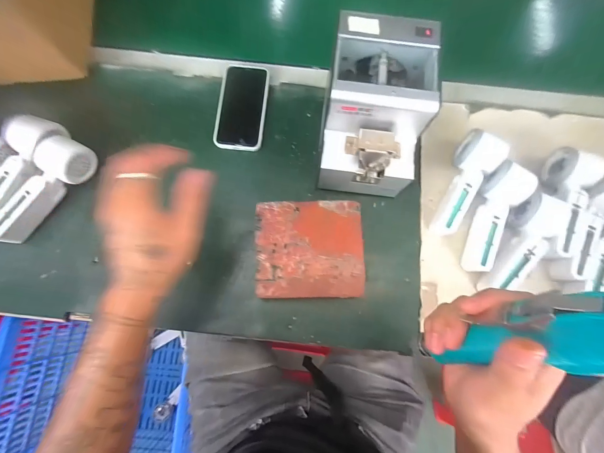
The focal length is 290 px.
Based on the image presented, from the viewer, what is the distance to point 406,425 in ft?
1.595

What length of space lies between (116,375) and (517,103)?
2.302 ft

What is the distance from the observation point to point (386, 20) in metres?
0.344

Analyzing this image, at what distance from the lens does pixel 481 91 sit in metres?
0.501

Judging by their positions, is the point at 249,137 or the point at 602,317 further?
the point at 249,137

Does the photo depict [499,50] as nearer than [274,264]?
No

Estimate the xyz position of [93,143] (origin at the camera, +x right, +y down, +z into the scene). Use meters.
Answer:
(-0.356, -0.142, 0.492)

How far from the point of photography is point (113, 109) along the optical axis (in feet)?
1.535

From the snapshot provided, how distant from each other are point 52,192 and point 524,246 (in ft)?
2.188

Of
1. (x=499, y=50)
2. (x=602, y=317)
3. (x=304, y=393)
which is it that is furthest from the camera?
(x=499, y=50)

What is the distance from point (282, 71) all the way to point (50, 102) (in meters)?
0.392

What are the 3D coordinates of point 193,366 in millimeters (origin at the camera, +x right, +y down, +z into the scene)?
(-206, 266, 549)

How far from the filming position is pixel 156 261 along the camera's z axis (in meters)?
0.280

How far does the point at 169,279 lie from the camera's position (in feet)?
0.992

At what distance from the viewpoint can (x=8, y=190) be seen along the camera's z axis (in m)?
0.397

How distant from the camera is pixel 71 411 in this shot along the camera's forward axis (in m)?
0.278

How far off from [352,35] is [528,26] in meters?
0.527

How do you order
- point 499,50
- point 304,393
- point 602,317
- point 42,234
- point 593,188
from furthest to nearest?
1. point 499,50
2. point 42,234
3. point 304,393
4. point 593,188
5. point 602,317

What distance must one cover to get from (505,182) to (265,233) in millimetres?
354

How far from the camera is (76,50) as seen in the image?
477mm

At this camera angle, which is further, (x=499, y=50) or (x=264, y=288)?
(x=499, y=50)

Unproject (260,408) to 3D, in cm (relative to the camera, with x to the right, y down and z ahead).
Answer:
(-7.4, 32.2, 51.1)

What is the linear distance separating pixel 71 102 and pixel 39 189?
0.605 ft
